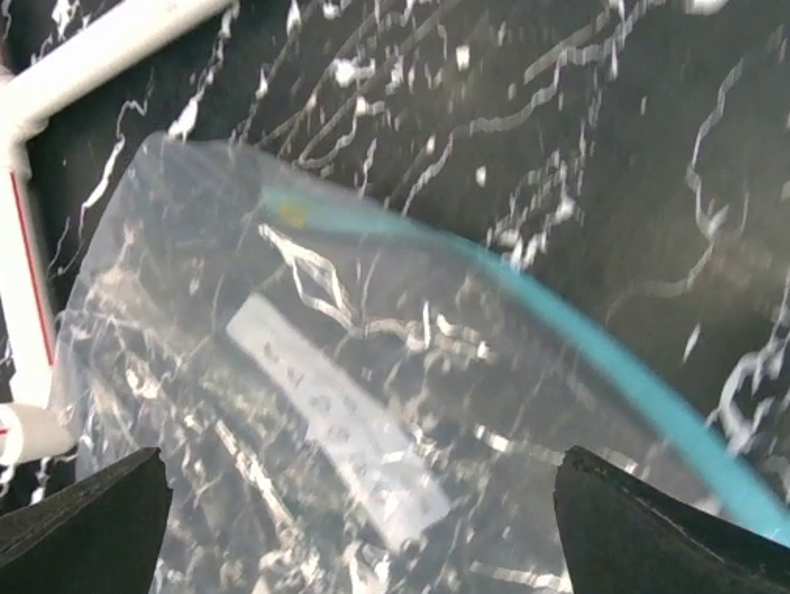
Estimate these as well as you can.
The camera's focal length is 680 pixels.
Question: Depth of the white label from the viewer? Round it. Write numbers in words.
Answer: thirty-one centimetres

